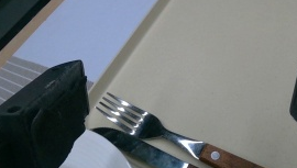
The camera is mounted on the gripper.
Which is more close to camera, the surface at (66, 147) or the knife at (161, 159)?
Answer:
surface at (66, 147)
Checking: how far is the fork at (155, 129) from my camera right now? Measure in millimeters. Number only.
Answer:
198
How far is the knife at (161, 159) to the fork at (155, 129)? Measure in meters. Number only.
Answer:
0.028
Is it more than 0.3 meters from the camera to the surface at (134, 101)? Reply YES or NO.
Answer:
NO
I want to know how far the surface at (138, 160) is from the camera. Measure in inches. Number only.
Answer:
7.4
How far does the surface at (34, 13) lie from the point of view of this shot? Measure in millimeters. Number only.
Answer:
1678
